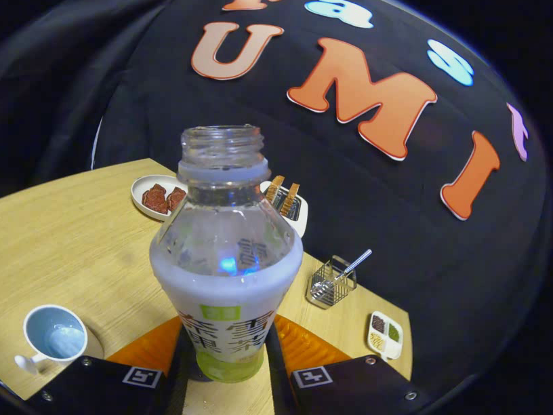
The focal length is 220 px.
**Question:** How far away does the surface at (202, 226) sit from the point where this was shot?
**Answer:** Looks like 0.07 meters.

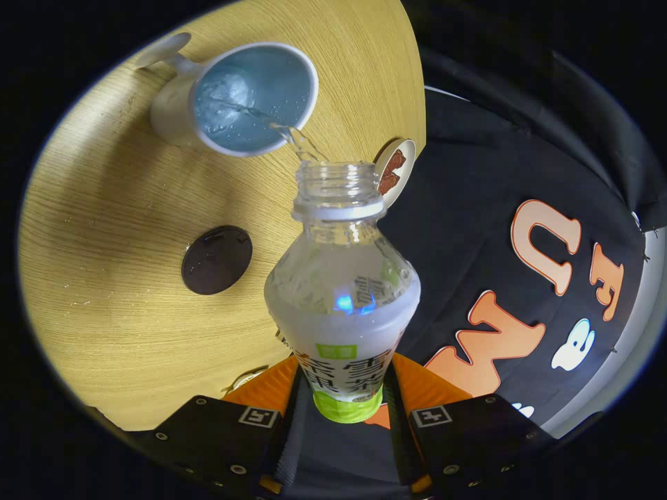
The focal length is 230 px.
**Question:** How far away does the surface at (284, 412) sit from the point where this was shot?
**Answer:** Looks like 0.07 meters.

